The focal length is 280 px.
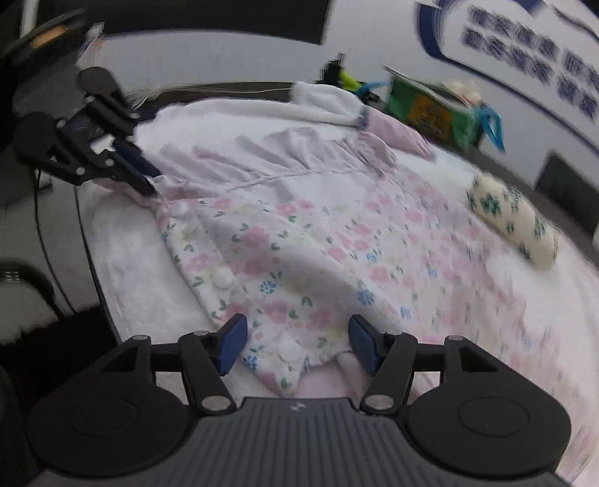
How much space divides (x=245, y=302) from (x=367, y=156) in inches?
11.52

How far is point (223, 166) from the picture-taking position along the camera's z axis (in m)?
0.275

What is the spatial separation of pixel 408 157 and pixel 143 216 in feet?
1.427

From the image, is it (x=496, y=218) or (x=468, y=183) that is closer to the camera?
(x=496, y=218)

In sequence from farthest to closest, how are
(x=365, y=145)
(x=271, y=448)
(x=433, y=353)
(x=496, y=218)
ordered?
(x=365, y=145), (x=496, y=218), (x=433, y=353), (x=271, y=448)

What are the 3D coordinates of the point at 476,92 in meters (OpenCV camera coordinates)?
(1.111, -1.023, 1.269)

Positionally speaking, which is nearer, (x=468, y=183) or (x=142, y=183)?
(x=142, y=183)

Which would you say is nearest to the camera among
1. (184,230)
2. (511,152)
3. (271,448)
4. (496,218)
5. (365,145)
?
(271,448)

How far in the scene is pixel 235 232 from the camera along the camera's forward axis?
0.198 meters

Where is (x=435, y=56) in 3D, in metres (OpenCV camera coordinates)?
(1.255, -1.842, 1.877)

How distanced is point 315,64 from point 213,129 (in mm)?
2446

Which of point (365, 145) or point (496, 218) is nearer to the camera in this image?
point (496, 218)

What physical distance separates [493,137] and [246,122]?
26.89 inches

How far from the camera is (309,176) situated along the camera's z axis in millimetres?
308

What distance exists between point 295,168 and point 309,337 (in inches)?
8.81

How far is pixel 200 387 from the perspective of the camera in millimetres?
60

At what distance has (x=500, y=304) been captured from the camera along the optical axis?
218mm

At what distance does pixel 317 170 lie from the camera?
0.323m

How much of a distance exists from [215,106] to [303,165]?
0.800ft

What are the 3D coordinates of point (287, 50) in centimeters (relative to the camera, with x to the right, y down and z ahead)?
(-10.6, -174.8, 191.5)

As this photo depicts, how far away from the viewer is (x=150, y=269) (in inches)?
7.06

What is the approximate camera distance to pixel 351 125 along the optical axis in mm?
503

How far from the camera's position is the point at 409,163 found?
0.428 meters
